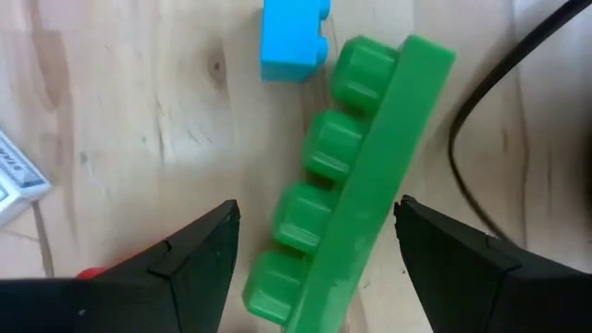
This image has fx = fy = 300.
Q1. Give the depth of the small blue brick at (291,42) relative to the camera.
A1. 10.1 centimeters

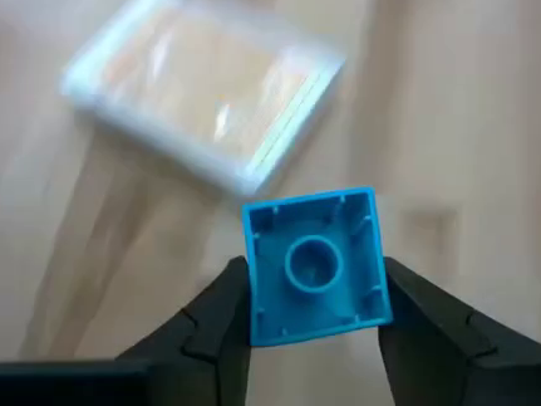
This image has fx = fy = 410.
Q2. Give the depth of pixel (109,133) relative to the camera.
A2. 17.0 centimeters

